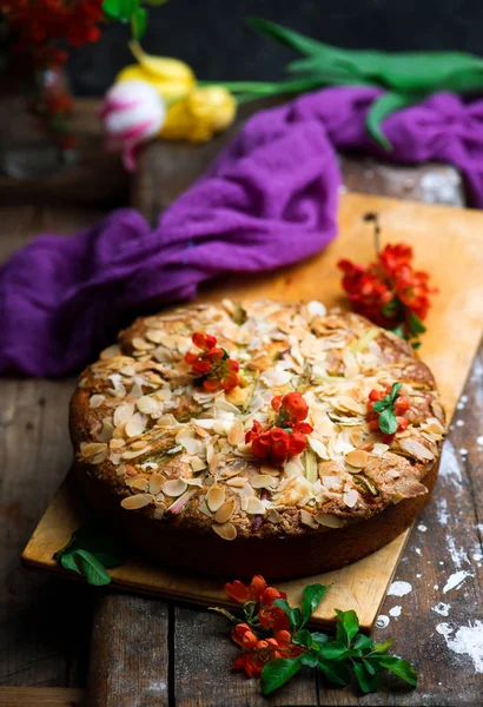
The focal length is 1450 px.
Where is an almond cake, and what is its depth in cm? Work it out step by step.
Pixel: (255, 438)
Opposite edges: (71, 431), (442, 438)
Apparent span = √((442 − 71)² + (438 − 431)²) = 371 px
Physical span ≈ 22.9 cm
Distance = focal length × physical span ÷ apparent span = 1450 × 22.9 ÷ 371 = 89.5 cm
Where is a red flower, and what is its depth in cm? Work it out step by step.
Pixel: (388, 288)
Opposite edges: (338, 266), (429, 304)
Apparent span = √((429 − 338)² + (304 − 266)²) = 99 px
Physical span ≈ 6.9 cm
Distance = focal length × physical span ÷ apparent span = 1450 × 6.9 ÷ 99 = 101.1 cm
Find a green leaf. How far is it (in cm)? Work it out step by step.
Pixel: (383, 112)
Opposite edges: (372, 137), (397, 93)
Apparent span = √((397 − 372)² + (137 − 93)²) = 51 px
Physical span ≈ 4.2 cm
Distance = focal length × physical span ÷ apparent span = 1450 × 4.2 ÷ 51 = 119.4 cm
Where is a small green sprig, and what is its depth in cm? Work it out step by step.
Pixel: (332, 651)
Opposite edges: (292, 639), (415, 672)
Apparent span = √((415 − 292)² + (672 − 639)²) = 127 px
Physical span ≈ 7.4 cm
Distance = focal length × physical span ÷ apparent span = 1450 × 7.4 ÷ 127 = 84.5 cm
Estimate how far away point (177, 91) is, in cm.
125.5
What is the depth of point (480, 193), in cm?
118.9
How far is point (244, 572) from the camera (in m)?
0.875
